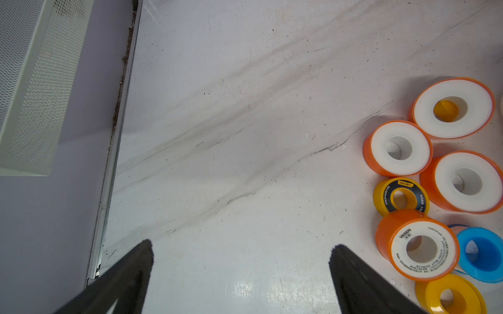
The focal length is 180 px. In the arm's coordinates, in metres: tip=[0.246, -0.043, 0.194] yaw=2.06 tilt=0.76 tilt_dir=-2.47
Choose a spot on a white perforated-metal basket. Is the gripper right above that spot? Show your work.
White perforated-metal basket: pixel (42, 27)
Where the gripper would land: (267, 225)
Error right in the picture ≈ -0.187 m
Error up in the picture ≈ 0.171 m
Picture right, in the arm's axes = (cos(yaw), sin(yaw)) = (cos(2.06), sin(2.06)) = (-0.470, 0.883)
Picture up, in the arm's axes = (-sin(yaw), cos(yaw)) = (-0.883, -0.470)
Move = error right × picture right + error up × picture up = -0.187 × (-0.470, 0.883) + 0.171 × (-0.883, -0.470) = (-0.063, -0.245) m
Goal = tip + move = (0.246, -0.043) + (-0.063, -0.245) = (0.183, -0.288) m
Length of the move = √((-0.063)² + (-0.245)²) = 0.253 m
Lined up (within 0.02 m)? 0.253 ≥ 0.02, so no
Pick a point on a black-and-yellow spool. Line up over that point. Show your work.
Black-and-yellow spool: pixel (406, 185)
Where the gripper would land: (267, 225)
Error right in the picture ≈ 0.184 m
Error up in the picture ≈ 0.049 m
Picture right, in the arm's axes = (cos(yaw), sin(yaw)) = (cos(2.06), sin(2.06)) = (-0.470, 0.883)
Picture up, in the arm's axes = (-sin(yaw), cos(yaw)) = (-0.883, -0.470)
Move = error right × picture right + error up × picture up = 0.184 × (-0.470, 0.883) + 0.049 × (-0.883, -0.470) = (-0.130, 0.139) m
Goal = tip + move = (0.246, -0.043) + (-0.130, 0.139) = (0.116, 0.096) m
Length of the move = √((-0.130)² + 0.139²) = 0.190 m
Lined up before moving (within 0.02 m)? 0.190 ≥ 0.02, so no
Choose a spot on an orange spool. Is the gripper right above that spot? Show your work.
Orange spool: pixel (416, 242)
Where the gripper would land: (267, 225)
Error right in the picture ≈ 0.185 m
Error up in the picture ≈ -0.016 m
Picture right, in the arm's axes = (cos(yaw), sin(yaw)) = (cos(2.06), sin(2.06)) = (-0.470, 0.883)
Picture up, in the arm's axes = (-sin(yaw), cos(yaw)) = (-0.883, -0.470)
Move = error right × picture right + error up × picture up = 0.185 × (-0.470, 0.883) + (-0.016) × (-0.883, -0.470) = (-0.073, 0.171) m
Goal = tip + move = (0.246, -0.043) + (-0.073, 0.171) = (0.173, 0.128) m
Length of the move = √((-0.073)² + 0.171²) = 0.186 m
Lined up (within 0.02 m)? 0.186 ≥ 0.02, so no
